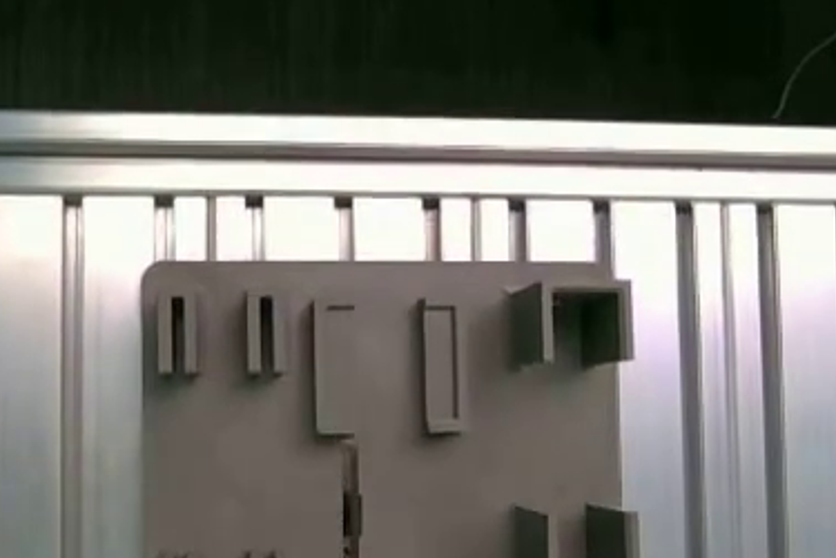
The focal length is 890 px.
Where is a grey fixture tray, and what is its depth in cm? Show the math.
Position in the image: (467, 378)
Edge pixels: (145, 526), (634, 522)
Size in the image = sqrt((634 - 145)^2 + (526 - 522)^2) = 489 px
Real size ≈ 19.9 cm
Depth = focal length * real size / size in the image = 890 * 19.9 / 489 = 36.2 cm
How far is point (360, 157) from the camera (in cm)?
39.6
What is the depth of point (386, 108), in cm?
120.5
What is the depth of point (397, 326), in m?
0.382
